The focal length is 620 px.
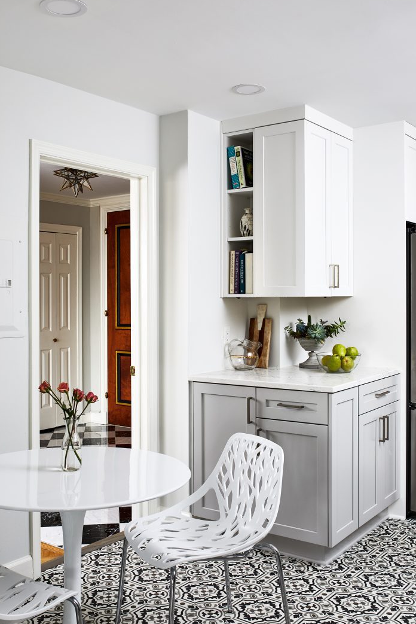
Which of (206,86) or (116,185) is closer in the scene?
(206,86)

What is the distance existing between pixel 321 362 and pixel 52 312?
3.70 meters

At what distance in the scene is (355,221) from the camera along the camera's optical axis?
414cm

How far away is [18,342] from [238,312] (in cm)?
160

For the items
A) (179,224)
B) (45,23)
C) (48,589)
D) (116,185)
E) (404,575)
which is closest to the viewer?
(48,589)

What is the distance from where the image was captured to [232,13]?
2388 millimetres

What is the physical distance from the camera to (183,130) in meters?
3.70

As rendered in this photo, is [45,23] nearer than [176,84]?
Yes

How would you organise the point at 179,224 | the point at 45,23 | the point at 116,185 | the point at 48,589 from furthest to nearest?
the point at 116,185
the point at 179,224
the point at 45,23
the point at 48,589

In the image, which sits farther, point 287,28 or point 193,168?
point 193,168

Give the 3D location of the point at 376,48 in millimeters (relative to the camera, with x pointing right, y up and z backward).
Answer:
(747, 1163, -2740)

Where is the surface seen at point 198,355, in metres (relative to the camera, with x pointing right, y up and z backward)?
(-0.06, -0.26, -3.80)

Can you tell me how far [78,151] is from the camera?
3300mm

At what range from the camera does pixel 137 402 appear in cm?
381

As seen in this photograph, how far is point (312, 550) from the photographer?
3.34m

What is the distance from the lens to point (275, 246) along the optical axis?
3.76 metres

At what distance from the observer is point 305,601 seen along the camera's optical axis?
287 centimetres

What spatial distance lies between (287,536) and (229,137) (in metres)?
2.44

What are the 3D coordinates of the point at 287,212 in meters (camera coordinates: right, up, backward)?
(0.48, 0.60, -3.70)

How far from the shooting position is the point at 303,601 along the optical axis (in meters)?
2.87

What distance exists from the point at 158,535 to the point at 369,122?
9.36 ft

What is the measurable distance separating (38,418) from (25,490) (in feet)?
3.49

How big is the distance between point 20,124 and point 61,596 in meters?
2.16
